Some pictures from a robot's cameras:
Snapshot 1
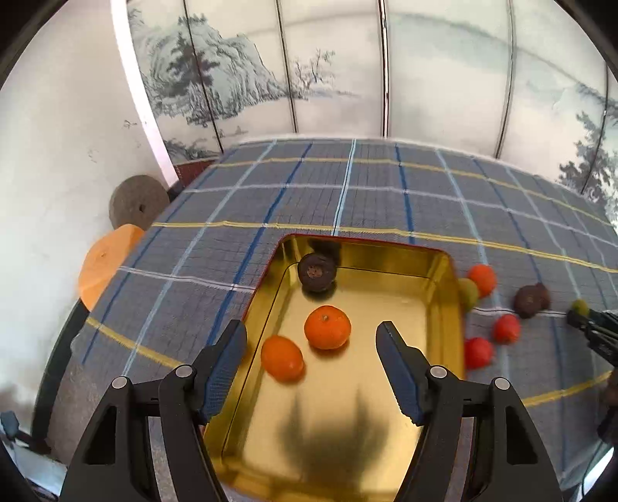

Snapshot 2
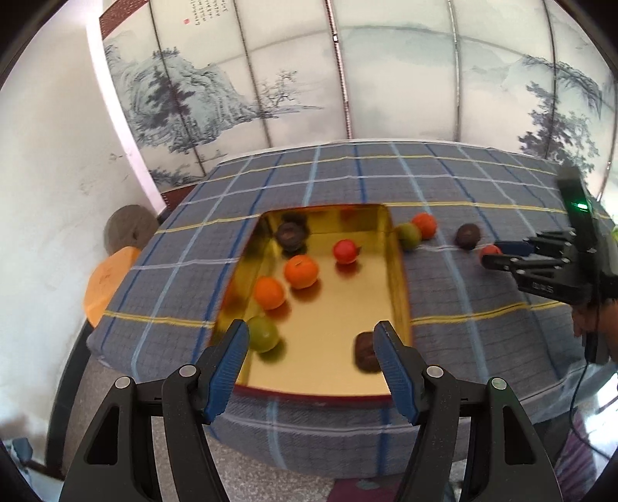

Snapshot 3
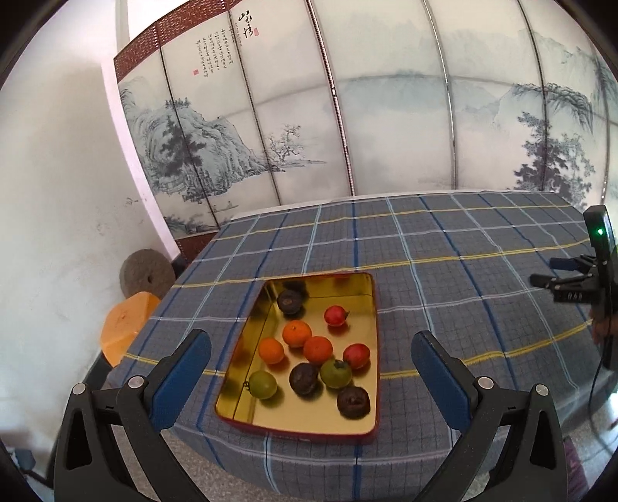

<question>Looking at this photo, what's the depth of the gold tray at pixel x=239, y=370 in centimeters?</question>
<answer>28.1</answer>
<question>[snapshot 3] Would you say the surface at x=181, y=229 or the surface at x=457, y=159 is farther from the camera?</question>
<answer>surface at x=181, y=229</answer>
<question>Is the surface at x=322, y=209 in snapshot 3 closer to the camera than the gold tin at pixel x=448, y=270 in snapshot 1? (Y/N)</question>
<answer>N</answer>
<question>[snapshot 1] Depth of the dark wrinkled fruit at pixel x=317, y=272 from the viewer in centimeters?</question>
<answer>24.1</answer>
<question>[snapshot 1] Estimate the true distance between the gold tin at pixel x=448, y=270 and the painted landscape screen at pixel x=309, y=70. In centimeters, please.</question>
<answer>103.8</answer>
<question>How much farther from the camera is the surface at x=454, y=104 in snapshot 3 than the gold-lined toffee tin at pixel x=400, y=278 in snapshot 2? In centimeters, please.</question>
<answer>47.8</answer>
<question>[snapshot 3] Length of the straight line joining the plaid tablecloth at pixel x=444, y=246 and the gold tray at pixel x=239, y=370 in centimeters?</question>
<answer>43.4</answer>
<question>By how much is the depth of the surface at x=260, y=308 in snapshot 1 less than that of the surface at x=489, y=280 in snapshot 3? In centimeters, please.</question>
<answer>11.7</answer>
